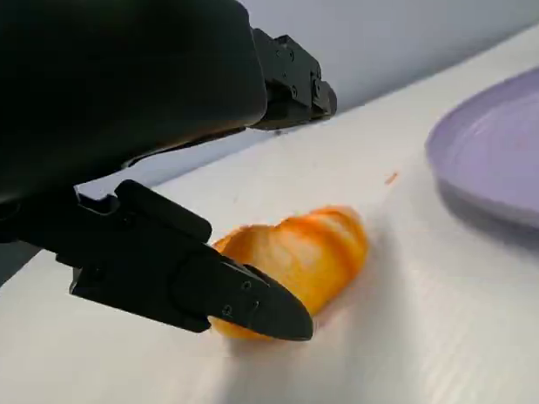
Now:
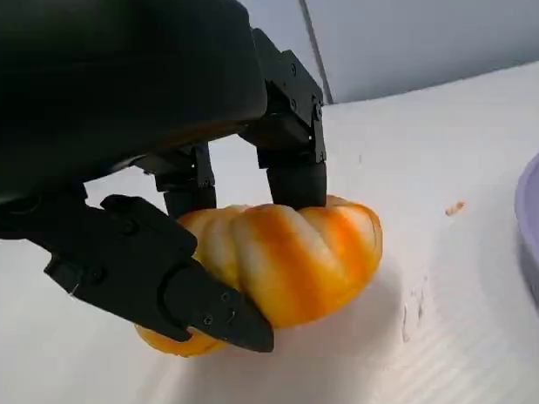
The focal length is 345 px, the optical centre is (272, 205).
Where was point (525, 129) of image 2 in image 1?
[428, 121]
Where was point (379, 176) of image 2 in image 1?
[331, 173]
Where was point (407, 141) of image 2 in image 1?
[346, 146]
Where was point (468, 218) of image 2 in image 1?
[401, 182]
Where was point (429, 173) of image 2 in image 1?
[368, 162]
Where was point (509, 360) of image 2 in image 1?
[444, 249]
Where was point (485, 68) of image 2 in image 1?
[392, 87]
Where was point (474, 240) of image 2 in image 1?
[408, 193]
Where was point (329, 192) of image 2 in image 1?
[295, 193]
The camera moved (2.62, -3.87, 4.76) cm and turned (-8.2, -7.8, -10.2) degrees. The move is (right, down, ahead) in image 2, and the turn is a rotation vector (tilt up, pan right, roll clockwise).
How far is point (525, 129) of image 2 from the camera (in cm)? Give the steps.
Same point in image 1: (428, 121)
Lens distortion: small
Corrected for the turn = (428, 121) rotated by (8.2, 7.8, 10.2) degrees = (516, 95)
Disparity in y = 95 − 129 = -34 px
Pixels from centre = 95 − 205 = -110 px
Depth = (focal length × move down − pixels from centre × move ahead) / disparity = (345 × (-3.87) − (-110) × 4.76) / (-34) = (-1335.15 − (-523.6)) / (-34) = -811.55 / (-34) = 23.9 cm
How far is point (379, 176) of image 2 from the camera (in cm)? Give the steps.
Same point in image 1: (331, 173)
Lens distortion: small
Corrected for the turn = (331, 173) rotated by (8.2, 7.8, 10.2) degrees = (392, 136)
Disparity in y = 136 − 176 = -40 px
Pixels from centre = 136 − 205 = -69 px
Depth = (focal length × move down − pixels from centre × move ahead) / disparity = (345 × (-3.87) − (-69) × 4.76) / (-40) = (-1335.15 − (-328.44)) / (-40) = -1006.71 / (-40) = 25.2 cm
